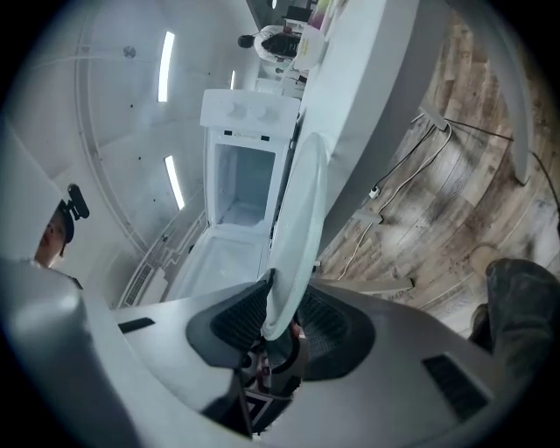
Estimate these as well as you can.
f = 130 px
camera-nearest of pixel column 386, row 125 and pixel column 159, row 200 - pixel column 386, row 125
larger camera distance pixel column 367, row 149 or pixel column 344, row 247 - pixel column 344, row 247
pixel column 172, row 148 ↔ pixel column 262, row 255 distance - 3934 millimeters
pixel column 172, row 148 range from camera - 2528 millimeters
pixel column 262, row 255 observed depth - 402 millimeters
lens-to-pixel column 337, row 176 distance - 96 millimeters
